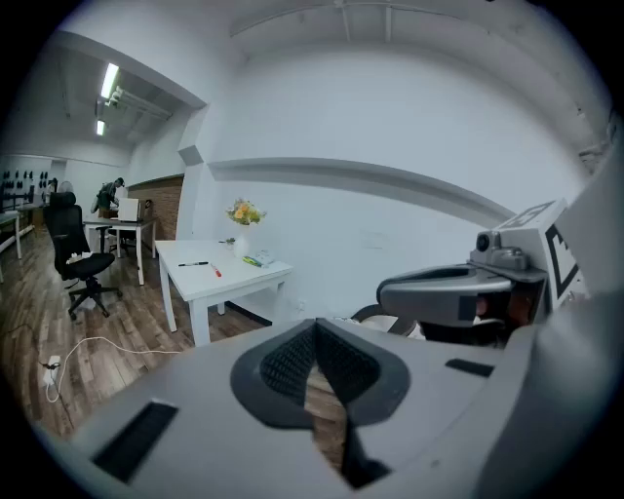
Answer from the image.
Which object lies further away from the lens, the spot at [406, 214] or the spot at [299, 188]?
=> the spot at [299, 188]
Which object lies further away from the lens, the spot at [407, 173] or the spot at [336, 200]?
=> the spot at [336, 200]
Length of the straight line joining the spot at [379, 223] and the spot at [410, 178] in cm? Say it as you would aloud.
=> thirty-six centimetres
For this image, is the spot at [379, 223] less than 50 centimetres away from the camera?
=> nope
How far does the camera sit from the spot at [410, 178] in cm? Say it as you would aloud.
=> seventy-eight centimetres
